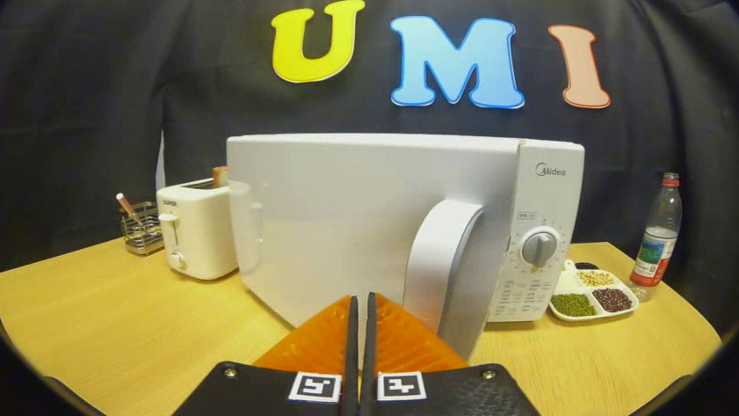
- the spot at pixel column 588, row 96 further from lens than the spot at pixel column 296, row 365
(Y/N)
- Y
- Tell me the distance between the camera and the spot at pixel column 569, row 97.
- 22.0 inches
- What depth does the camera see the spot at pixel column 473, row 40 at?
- 23.2 inches
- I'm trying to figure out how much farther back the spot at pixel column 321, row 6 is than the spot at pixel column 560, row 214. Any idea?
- 16.9 inches
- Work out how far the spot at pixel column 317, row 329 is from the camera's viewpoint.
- 4.3 inches
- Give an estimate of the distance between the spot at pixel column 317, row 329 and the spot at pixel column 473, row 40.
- 30.9 inches
